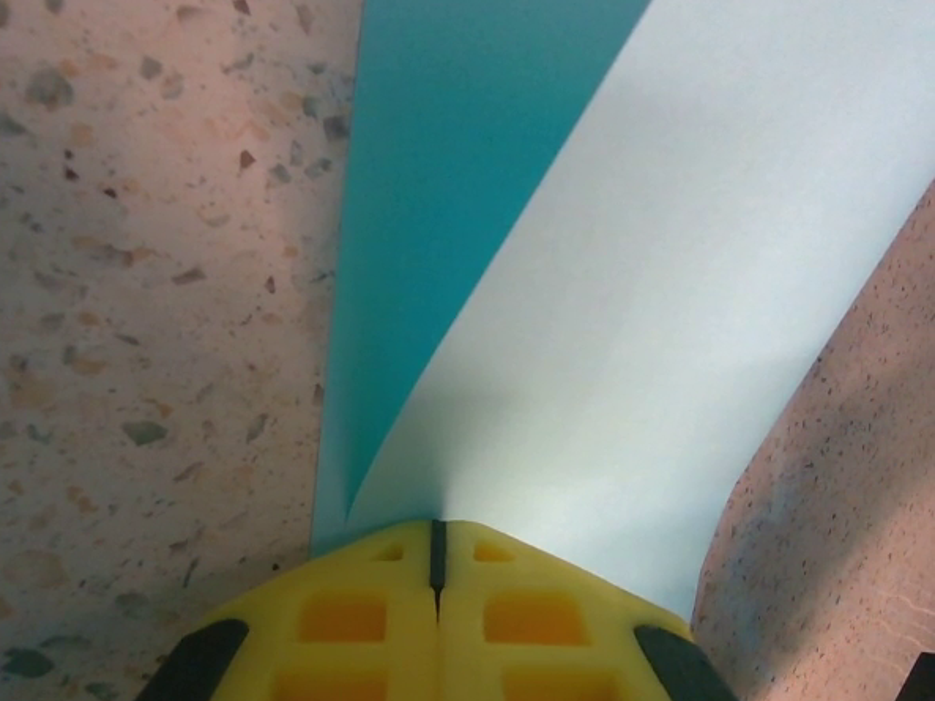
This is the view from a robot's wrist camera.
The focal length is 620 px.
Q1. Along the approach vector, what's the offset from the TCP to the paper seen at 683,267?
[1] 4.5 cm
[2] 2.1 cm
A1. [1]

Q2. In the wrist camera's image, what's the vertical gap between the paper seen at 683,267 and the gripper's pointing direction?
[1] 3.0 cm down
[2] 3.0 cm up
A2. [2]

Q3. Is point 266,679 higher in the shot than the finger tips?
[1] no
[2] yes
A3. [1]

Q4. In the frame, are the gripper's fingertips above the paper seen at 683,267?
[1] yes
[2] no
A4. [2]

